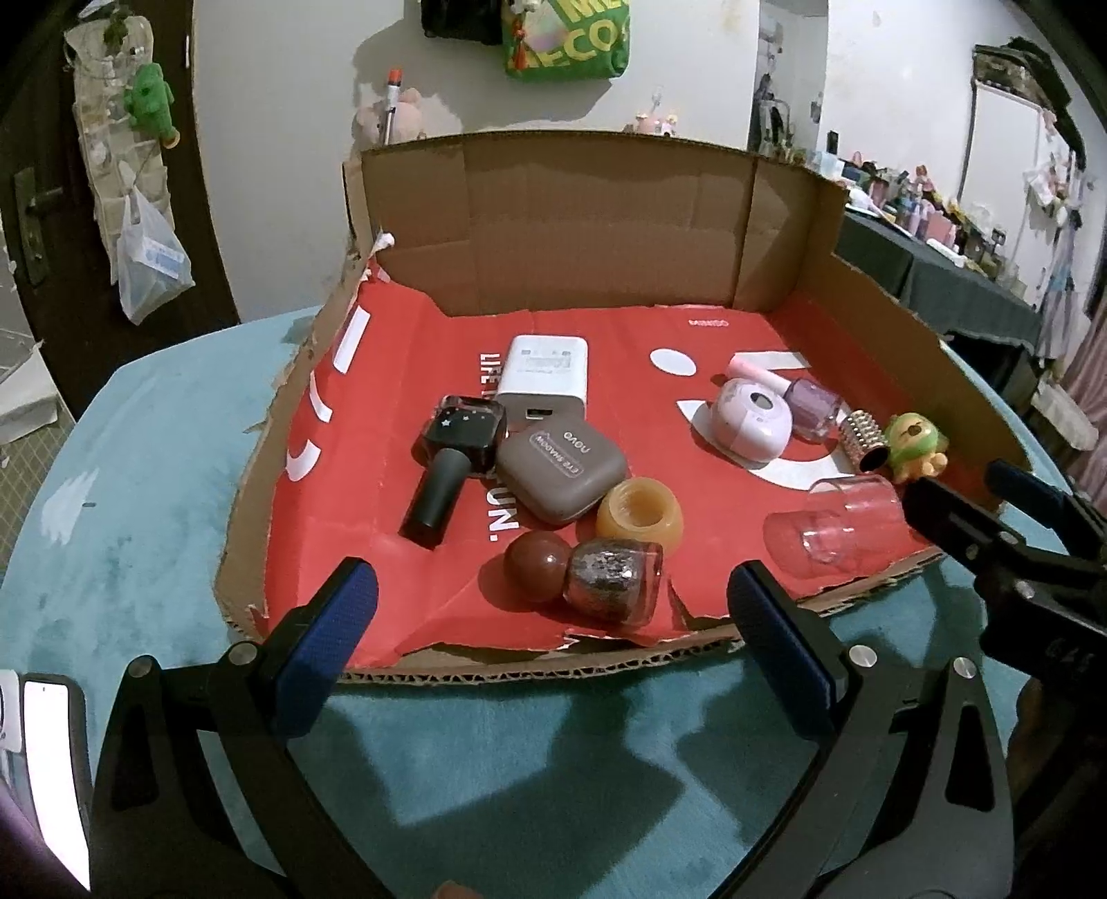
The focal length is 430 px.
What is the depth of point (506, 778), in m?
0.106
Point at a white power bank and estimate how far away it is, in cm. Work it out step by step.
Location: (544, 379)
Endpoints: (499, 382), (587, 384)
Apparent span = √((587 - 499)² + (384 - 382)²) = 88 px
Actual span ≈ 4.3 cm
Distance = focal length × actual span / apparent span = 430 × 4.3 / 88 = 21.0 cm
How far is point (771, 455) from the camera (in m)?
0.193
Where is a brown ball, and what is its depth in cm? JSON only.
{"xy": [536, 563], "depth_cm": 14.0}
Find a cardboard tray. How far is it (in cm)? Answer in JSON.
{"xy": [651, 220], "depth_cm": 27.3}
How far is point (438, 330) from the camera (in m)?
0.281
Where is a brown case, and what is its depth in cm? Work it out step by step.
Location: (559, 466)
Endpoints: (518, 500), (597, 431)
Apparent span = √((597 - 518)² + (500 - 431)²) = 105 px
Actual span ≈ 4.7 cm
Distance = focal length × actual span / apparent span = 430 × 4.7 / 105 = 19.2 cm
